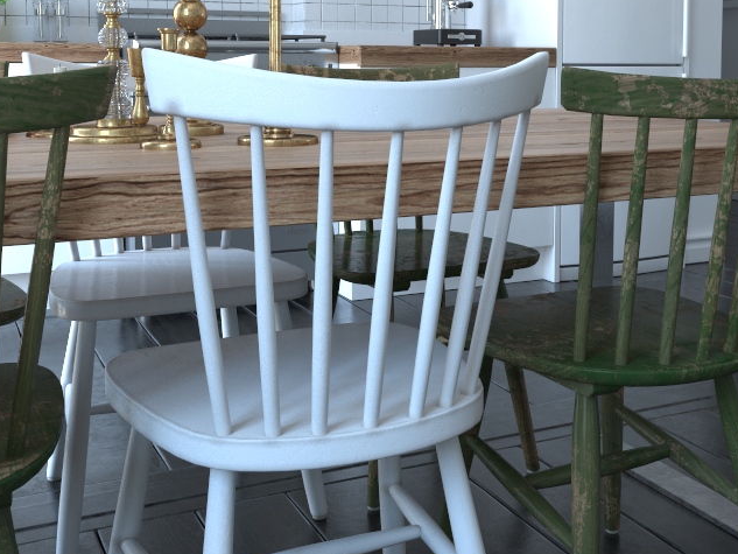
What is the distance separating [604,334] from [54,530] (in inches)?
41.9

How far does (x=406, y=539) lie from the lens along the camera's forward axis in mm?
1430

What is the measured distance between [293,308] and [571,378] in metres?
2.24

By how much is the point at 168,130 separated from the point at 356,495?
0.93 metres

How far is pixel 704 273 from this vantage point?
157 inches

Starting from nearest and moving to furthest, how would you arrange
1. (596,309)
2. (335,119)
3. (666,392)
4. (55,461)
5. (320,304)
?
(335,119), (320,304), (596,309), (55,461), (666,392)

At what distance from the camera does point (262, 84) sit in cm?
96

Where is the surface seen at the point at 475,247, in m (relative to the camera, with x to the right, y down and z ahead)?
(0.12, -0.03, 1.13)

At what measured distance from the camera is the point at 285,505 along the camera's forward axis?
79.3 inches

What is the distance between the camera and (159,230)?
1054mm

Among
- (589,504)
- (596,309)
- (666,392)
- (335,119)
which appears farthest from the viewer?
(666,392)

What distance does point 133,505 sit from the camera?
4.65ft

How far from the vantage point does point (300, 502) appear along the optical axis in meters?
2.03

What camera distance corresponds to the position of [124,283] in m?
1.84

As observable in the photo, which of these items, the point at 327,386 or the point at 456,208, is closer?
the point at 327,386

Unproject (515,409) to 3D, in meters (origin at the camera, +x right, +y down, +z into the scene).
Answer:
(0.30, 0.27, 2.11)

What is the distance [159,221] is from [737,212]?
4.98 meters

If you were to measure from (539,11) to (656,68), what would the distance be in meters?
0.52

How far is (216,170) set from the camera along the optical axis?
1068 millimetres

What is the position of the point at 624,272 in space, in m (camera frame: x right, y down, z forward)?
(0.32, 0.00, 1.28)

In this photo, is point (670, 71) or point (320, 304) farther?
point (670, 71)

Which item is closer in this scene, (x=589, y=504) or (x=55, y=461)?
(x=589, y=504)

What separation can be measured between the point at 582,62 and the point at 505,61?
12.9 inches
